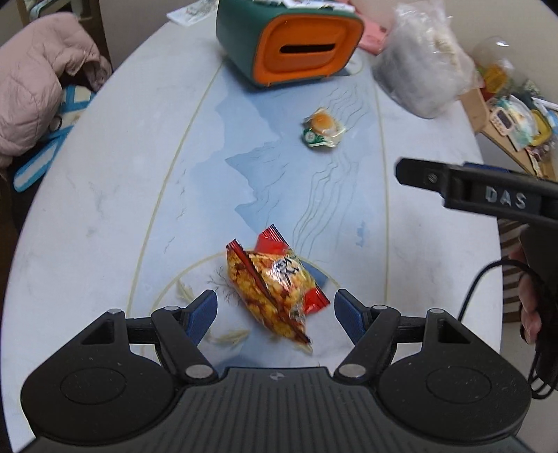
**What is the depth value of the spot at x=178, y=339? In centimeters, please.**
7.7

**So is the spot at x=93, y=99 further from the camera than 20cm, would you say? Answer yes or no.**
Yes.

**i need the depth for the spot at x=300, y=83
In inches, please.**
15.4

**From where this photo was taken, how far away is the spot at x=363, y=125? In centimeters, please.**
38.9

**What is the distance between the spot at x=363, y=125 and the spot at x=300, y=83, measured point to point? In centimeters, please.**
12.9

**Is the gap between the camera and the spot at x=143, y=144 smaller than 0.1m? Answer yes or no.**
No.

